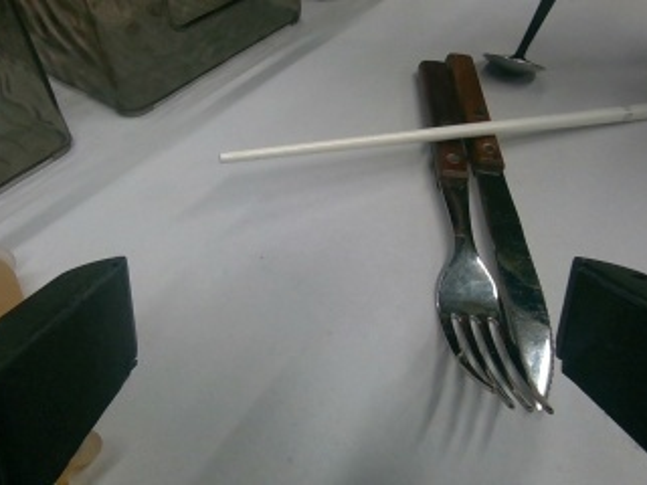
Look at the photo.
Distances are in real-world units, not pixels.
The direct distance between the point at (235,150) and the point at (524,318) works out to 14.1 centimetres.
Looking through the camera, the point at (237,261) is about 16.6 centimetres away.
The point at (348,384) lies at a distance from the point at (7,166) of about 16.3 centimetres.
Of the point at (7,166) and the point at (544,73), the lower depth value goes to the point at (7,166).
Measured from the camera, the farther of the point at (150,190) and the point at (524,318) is the point at (150,190).
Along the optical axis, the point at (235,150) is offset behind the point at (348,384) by 6.6 centimetres.
